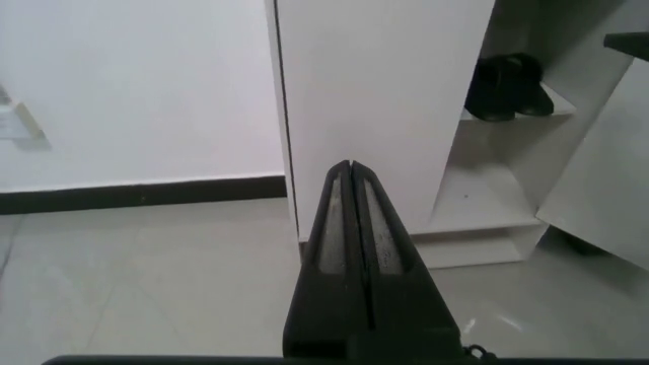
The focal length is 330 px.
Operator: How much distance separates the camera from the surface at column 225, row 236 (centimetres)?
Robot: 66.1cm
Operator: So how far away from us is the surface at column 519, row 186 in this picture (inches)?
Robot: 23.0in
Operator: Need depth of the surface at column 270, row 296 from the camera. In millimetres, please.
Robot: 575mm
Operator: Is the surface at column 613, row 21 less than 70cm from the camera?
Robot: yes
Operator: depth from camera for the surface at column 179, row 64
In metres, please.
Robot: 0.543m
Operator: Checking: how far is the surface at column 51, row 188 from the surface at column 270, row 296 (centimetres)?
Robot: 50.7cm
